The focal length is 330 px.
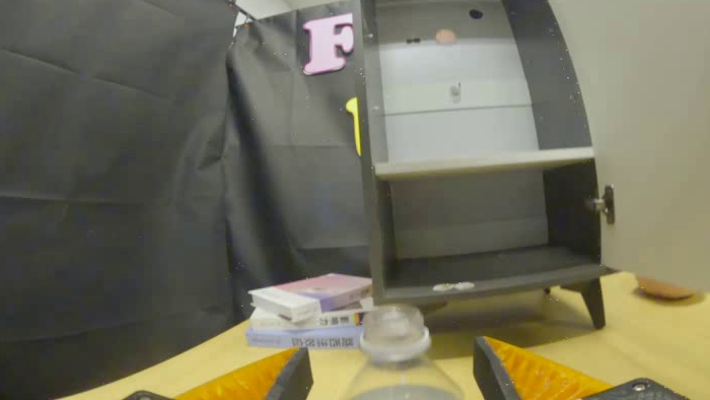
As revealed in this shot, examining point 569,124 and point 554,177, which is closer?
point 569,124

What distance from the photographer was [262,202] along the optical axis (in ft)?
3.76

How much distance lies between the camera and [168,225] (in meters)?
0.92

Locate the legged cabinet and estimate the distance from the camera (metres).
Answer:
(477, 112), 0.727 metres

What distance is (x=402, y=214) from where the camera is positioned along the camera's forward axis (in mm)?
771

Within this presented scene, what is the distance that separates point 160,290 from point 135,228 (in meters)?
0.23

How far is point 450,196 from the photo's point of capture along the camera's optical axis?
0.75m

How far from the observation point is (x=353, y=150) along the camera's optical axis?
1128 millimetres

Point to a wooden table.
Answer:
(705, 346)

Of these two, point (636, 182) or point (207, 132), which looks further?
point (207, 132)

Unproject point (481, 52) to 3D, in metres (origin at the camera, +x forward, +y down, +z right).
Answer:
(0.723, -0.439, 0.329)

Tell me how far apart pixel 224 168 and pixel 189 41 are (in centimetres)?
61.9

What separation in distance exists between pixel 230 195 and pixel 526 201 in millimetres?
984

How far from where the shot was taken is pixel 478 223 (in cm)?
73.8

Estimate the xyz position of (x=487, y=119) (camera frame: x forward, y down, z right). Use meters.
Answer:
(0.722, -0.222, 0.323)

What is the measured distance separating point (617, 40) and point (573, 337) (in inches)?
22.05

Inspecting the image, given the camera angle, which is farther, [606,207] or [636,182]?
[606,207]

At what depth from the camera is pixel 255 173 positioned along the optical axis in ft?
3.82

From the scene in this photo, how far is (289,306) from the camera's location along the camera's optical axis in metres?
0.56
